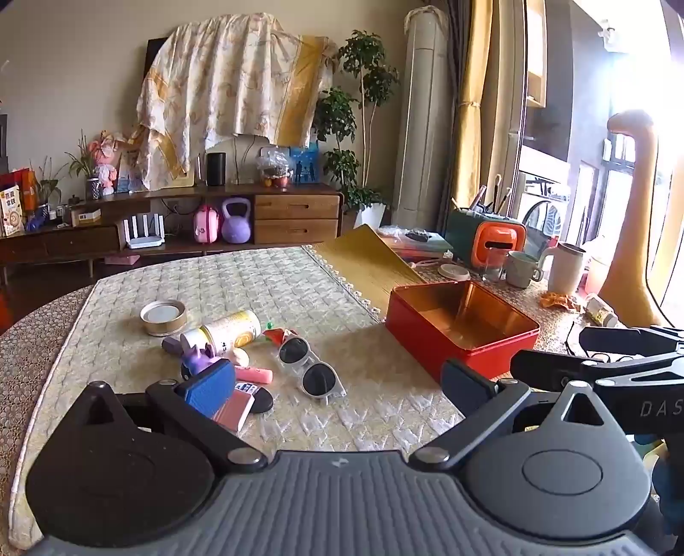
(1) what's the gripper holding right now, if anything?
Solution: nothing that i can clearly see
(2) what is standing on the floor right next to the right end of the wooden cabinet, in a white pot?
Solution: plant
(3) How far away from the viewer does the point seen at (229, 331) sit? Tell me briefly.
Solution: Somewhere near 39.3 cm.
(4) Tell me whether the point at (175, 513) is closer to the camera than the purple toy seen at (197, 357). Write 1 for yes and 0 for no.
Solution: 1
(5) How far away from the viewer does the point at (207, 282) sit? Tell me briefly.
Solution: 59.6 cm.
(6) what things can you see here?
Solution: there's a table with a quilted cover, sunglasses, a roll of tape, a red bin, some mugs, a plant and a wooden cabinet.
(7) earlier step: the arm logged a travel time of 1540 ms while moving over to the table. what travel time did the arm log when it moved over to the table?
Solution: it logged a travel time of 1540 ms.
